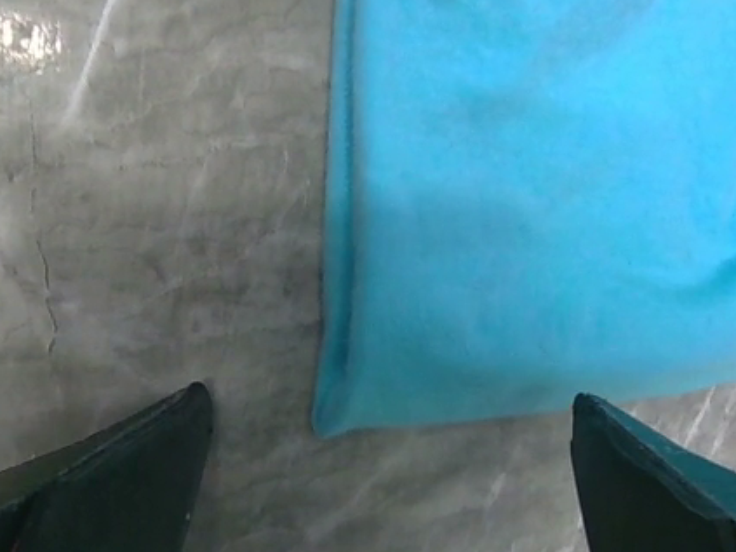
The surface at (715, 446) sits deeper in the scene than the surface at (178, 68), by 3 inches.
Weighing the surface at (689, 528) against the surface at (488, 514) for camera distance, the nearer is the surface at (689, 528).
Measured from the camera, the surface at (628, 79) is 7 inches away.
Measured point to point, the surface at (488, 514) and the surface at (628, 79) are 5 inches apart.
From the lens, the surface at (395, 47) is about 6 inches away.
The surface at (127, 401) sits 6 inches from the camera.
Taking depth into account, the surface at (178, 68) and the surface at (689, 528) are 5 inches apart.
